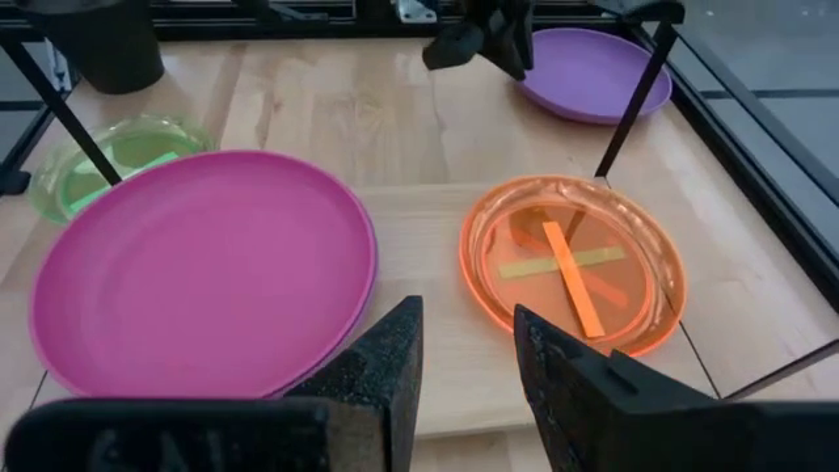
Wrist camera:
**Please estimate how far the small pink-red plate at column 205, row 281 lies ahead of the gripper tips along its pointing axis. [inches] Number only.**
6

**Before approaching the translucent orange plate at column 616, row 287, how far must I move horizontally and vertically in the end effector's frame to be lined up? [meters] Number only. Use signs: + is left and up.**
(-0.12, -0.08)

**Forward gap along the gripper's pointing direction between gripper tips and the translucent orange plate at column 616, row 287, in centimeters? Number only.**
17

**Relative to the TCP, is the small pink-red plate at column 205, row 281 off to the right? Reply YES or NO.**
NO

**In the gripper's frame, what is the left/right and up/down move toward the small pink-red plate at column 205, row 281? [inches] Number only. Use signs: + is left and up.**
(6, -3)

